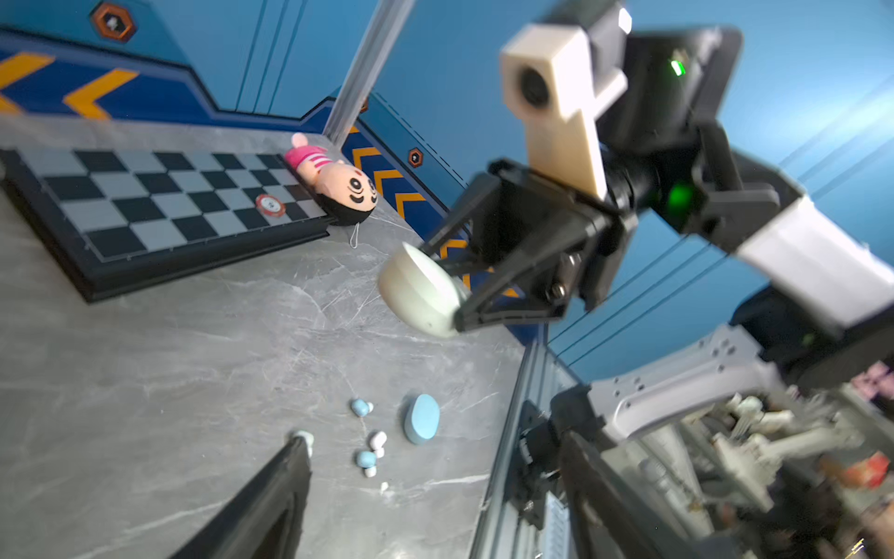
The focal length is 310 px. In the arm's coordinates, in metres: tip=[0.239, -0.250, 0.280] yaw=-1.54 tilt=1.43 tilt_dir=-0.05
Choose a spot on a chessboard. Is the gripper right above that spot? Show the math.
Chessboard: at (145, 203)
Where the gripper would land: below the picture
Offset right in the picture: about -0.248 m
Offset up in the picture: about 0.279 m
Picture right, in the arm's axes = (cos(yaw), sin(yaw)) = (cos(-1.54), sin(-1.54)) = (0.031, -1.000)
Picture up, in the arm's axes = (-sin(yaw), cos(yaw)) = (1.000, 0.031)
Move = offset right * picture right + offset up * picture up = -0.248 * (0.031, -1.000) + 0.279 * (1.000, 0.031) = (0.271, 0.257) m
Goal = tip + move = (0.239, -0.250) + (0.271, 0.257) = (0.510, 0.007) m
Length of the move = sqrt(0.271^2 + 0.257^2) = 0.373 m
Lined up (within 0.02 m)? 0.373 >= 0.02, so no
